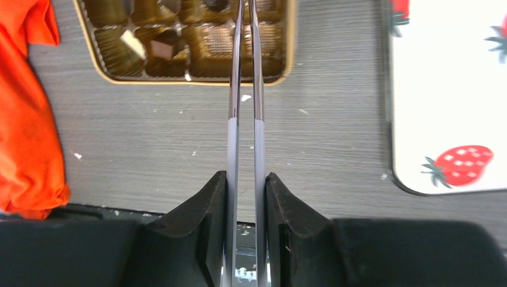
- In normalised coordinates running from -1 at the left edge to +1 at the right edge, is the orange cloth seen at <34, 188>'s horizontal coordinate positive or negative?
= negative
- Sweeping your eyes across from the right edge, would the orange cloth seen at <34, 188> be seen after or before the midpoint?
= after
